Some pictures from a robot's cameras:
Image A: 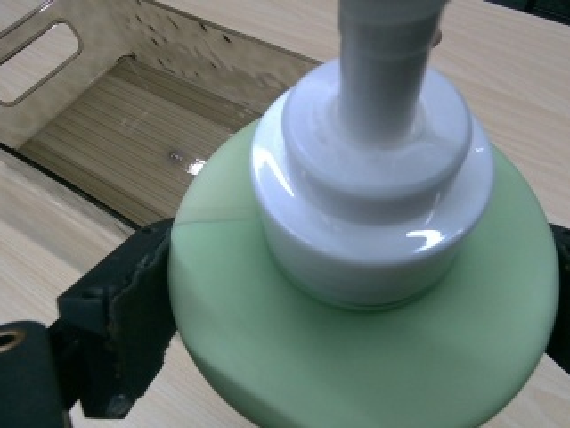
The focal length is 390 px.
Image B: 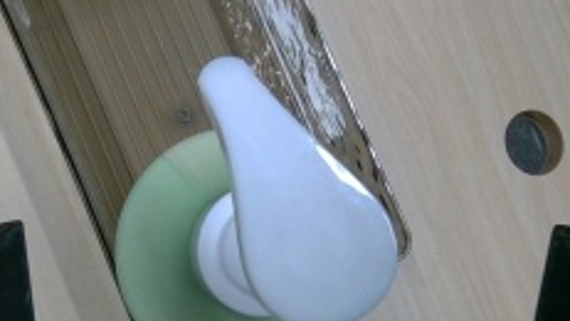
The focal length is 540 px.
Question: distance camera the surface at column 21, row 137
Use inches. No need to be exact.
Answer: About 13 inches

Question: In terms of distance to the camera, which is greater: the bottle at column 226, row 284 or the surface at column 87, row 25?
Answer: The surface at column 87, row 25

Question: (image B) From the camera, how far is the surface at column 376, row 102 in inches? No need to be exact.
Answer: About 16 inches

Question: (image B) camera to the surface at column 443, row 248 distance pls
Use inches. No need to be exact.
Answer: About 15 inches

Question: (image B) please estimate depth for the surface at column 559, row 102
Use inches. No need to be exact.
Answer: About 17 inches

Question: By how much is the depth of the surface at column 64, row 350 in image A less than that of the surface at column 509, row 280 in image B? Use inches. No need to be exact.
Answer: 13 inches

